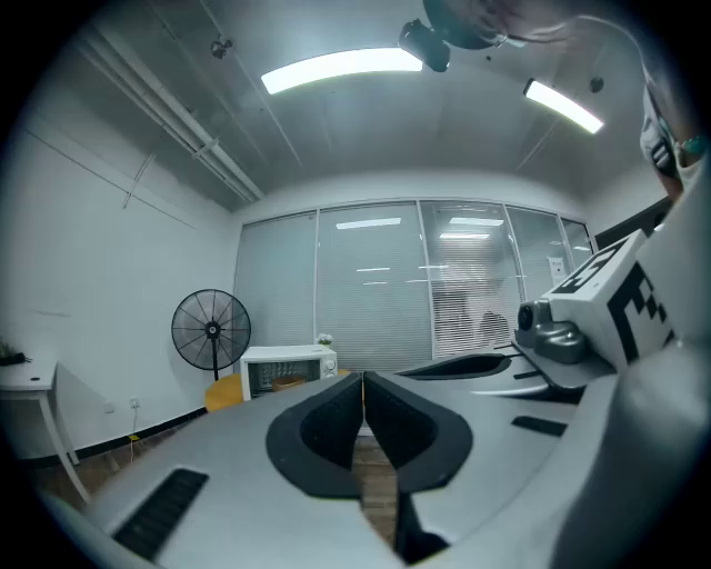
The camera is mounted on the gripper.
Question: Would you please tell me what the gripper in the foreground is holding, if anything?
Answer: The gripper doesn't appear to be holding anything.

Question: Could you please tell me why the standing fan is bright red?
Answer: The fan isn't red; it is black.

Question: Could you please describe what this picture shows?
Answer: This is a fisheye view from a gripper in a white-walled room, with a black fan, a white microwave-like appliance, a table at the left edge, and glass panels with blinds under bright ceiling lights.

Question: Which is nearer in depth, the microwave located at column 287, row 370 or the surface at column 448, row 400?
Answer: The surface at column 448, row 400.

